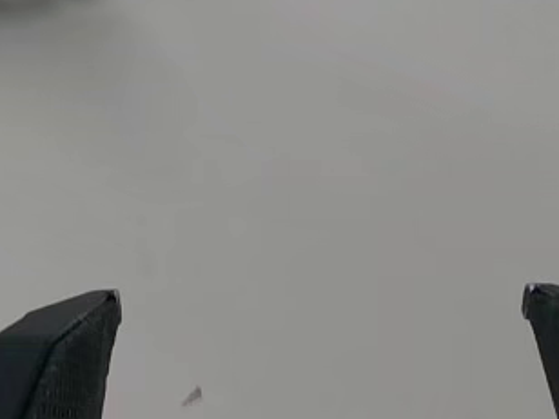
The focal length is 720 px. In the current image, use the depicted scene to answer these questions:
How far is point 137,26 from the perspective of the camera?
11.85 inches

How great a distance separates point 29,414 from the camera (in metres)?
0.066

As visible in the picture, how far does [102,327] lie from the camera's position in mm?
94

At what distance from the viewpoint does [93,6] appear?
311 millimetres
